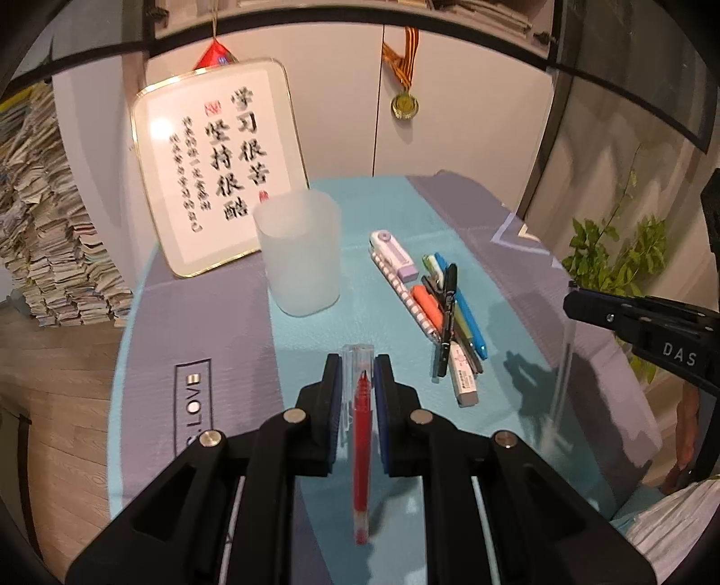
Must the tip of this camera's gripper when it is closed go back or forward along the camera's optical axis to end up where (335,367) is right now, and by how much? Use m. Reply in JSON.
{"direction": "back", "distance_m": 0.024}

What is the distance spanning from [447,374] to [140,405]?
0.284 m

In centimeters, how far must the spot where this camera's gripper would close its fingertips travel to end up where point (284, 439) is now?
6.7

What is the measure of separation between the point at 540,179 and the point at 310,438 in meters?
1.031

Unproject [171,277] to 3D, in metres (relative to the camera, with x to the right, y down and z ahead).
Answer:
(-0.233, -0.020, 0.280)

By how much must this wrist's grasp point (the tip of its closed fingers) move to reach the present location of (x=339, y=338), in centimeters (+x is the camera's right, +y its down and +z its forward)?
(-2.0, 0.6, 11.6)

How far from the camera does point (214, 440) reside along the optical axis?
6.3cm

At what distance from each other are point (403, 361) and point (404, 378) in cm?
1.7

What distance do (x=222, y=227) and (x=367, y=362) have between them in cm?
25.6

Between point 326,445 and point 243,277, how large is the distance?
0.847 ft

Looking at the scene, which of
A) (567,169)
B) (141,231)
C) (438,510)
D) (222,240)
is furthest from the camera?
(567,169)

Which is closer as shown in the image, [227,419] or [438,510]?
[438,510]

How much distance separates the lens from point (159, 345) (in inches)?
8.69

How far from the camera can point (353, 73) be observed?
451 mm

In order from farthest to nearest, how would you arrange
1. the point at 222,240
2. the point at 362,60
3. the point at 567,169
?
1. the point at 567,169
2. the point at 362,60
3. the point at 222,240

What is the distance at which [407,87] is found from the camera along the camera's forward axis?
47.7cm

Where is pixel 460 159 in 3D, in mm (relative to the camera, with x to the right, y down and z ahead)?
(273, -371, 662)

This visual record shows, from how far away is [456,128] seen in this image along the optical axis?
1.934ft

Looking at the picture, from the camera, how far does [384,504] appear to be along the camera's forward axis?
15.1cm

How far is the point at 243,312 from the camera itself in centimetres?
25.8

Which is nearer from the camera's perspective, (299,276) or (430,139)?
(299,276)

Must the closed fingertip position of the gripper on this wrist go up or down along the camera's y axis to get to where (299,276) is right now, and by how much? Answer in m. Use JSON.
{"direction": "up", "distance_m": 0.049}

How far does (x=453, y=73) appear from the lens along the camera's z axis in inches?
18.59

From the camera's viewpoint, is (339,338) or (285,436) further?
(339,338)

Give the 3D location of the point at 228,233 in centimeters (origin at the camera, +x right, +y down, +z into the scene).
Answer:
(-15.5, -7.0, 29.0)

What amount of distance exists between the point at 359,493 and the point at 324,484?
0.080 m

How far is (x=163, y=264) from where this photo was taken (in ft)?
0.963
